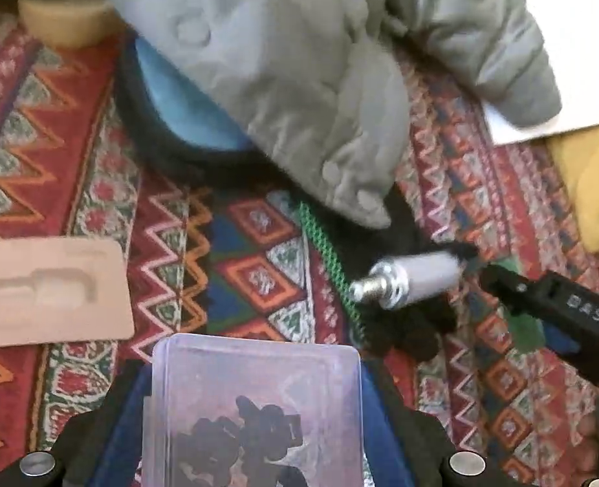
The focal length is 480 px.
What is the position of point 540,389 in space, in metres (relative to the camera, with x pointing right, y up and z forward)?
(0.204, -0.121, 0.357)

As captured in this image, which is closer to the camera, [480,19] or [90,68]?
[90,68]

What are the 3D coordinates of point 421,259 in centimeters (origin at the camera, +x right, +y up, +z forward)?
(7.4, -0.9, 28.9)

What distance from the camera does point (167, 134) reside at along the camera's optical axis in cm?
22.1

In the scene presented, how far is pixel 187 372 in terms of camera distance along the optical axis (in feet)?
0.309

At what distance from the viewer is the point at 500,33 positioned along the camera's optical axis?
0.411 m

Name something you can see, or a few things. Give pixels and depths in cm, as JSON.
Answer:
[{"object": "patterned bedspread", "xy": [53, 168], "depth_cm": 21.8}]

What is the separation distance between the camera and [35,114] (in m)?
0.224

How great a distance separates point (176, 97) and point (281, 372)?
167 mm

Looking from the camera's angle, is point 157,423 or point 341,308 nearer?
point 157,423

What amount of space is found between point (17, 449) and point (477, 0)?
0.480 meters

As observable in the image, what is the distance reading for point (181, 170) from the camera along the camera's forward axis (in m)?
0.236

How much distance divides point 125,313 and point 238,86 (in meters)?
0.117

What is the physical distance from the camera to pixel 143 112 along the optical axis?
221 millimetres

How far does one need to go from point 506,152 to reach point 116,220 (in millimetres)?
434

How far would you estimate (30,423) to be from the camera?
0.163 meters

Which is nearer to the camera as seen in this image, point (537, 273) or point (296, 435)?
point (296, 435)

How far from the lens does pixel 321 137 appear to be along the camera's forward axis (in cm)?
25.0
